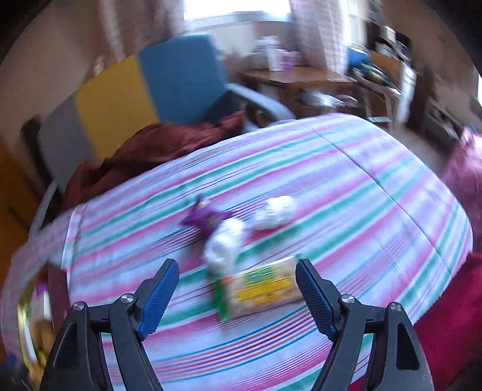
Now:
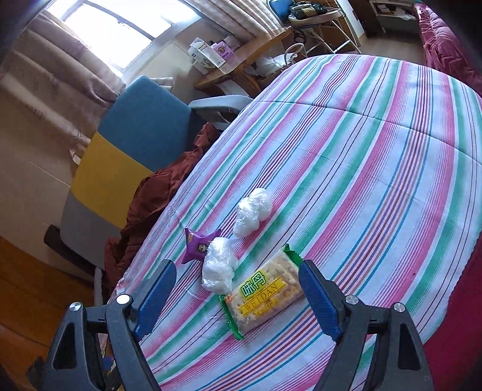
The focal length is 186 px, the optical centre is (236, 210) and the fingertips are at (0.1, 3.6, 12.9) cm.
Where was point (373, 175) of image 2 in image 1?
[374, 235]
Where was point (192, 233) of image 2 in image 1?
[205, 203]
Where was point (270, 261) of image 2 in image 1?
[282, 261]
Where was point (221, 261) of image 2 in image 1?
[233, 242]
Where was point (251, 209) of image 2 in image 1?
[281, 210]
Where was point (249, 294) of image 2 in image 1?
[252, 282]
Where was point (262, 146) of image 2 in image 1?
[295, 163]
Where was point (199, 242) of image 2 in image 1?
[210, 214]
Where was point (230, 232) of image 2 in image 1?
[241, 218]
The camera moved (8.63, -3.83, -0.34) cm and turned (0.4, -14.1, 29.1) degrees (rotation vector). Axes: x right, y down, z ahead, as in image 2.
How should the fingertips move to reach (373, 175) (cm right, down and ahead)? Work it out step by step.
In image 1: (374, 235)
Lens distortion: too large to triangulate
Estimated depth ≈ 16.2 cm
Right of the camera ≈ 15.2 cm
Down from the camera ≈ -3.8 cm
Offset = (right, down, depth) - fingertips = (15.2, -3.8, 16.2) - (0.1, 3.6, 12.9) = (15.1, -7.4, 3.3) cm
Between the fingers? no
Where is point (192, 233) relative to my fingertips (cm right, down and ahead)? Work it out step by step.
In image 1: (205, 203)
Lens distortion: small
Corrected for the turn = (205, 203) rotated by (-0.4, 14.1, -29.1) degrees = (250, 209)
Shift in x = 250 - 192 = 58 px
Pixels from centre = 250 - 236 = 14 px
Depth = (focal length · move right - pixels from centre · move ahead) / shift = (186 · 8.63 - 14 · (-0.34)) / 58 = (1605.18 - (-4.76)) / 58 = 1609.94 / 58 = 27.8 cm
Right of the camera ≈ -6.8 cm
Down from the camera ≈ 3.6 cm
Offset = (right, down, depth) - fingertips = (-6.8, 3.6, 27.8) - (0.1, 3.6, 12.9) = (-6.9, 0.0, 14.9) cm
Between the fingers? no
